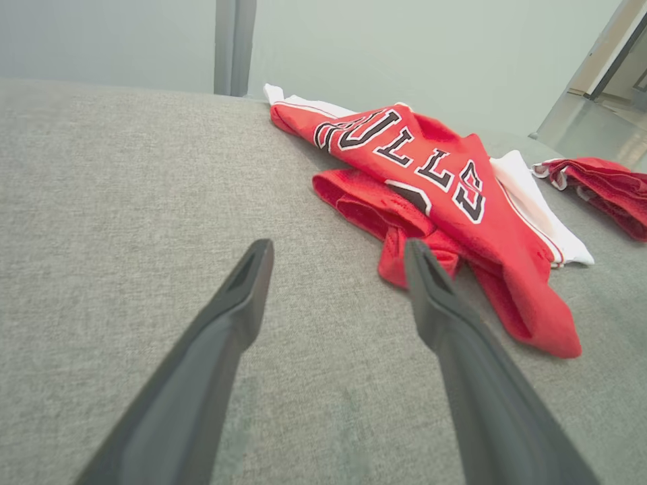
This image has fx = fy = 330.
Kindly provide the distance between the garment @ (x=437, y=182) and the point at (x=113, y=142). The estimated distance from the point at (x=113, y=142) to the garment @ (x=437, y=182) is 231 millimetres.
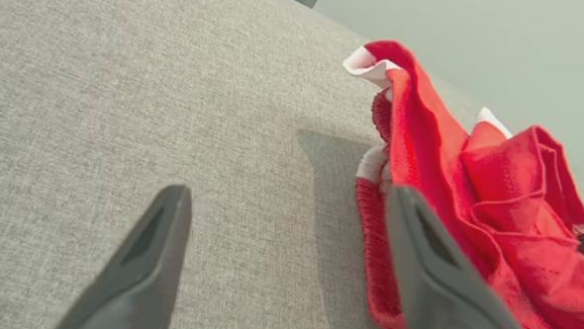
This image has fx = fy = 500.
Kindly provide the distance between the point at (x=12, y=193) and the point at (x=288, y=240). The estimated distance from the point at (x=288, y=240) to the point at (x=12, y=193) is 102 millimetres.
